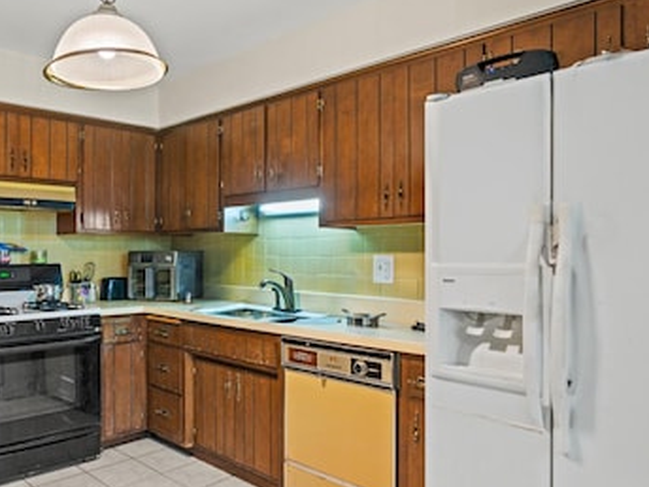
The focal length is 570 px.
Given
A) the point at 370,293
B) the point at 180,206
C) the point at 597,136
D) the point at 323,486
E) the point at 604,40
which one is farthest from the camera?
the point at 180,206

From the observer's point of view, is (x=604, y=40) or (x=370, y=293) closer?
(x=604, y=40)

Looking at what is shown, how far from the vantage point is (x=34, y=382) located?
321 centimetres

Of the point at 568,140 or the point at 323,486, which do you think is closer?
the point at 568,140

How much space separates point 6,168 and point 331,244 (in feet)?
7.13

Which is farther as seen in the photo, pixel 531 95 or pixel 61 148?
pixel 61 148

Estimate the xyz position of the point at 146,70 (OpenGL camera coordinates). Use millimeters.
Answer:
(-829, 800, -2554)

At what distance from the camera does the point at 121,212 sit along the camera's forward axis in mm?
4167

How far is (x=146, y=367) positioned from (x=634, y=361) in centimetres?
301

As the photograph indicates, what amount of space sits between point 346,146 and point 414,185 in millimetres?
504

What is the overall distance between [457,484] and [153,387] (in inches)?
93.0

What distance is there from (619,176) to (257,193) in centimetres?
228

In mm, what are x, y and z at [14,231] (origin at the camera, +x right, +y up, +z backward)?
(-2225, 88, -3817)

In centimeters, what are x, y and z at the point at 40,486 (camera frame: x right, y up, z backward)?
(-162, -138, -306)

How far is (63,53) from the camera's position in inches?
79.7

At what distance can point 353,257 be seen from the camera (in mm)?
3546

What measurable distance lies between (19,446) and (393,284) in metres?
2.36

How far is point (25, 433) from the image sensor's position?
3.14 m

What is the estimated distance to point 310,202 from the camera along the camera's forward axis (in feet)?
12.1

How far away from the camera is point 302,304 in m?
3.78

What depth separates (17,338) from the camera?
309cm

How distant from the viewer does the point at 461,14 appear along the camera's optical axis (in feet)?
9.11

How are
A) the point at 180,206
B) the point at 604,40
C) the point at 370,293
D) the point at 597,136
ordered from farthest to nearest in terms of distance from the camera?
the point at 180,206 > the point at 370,293 > the point at 604,40 > the point at 597,136
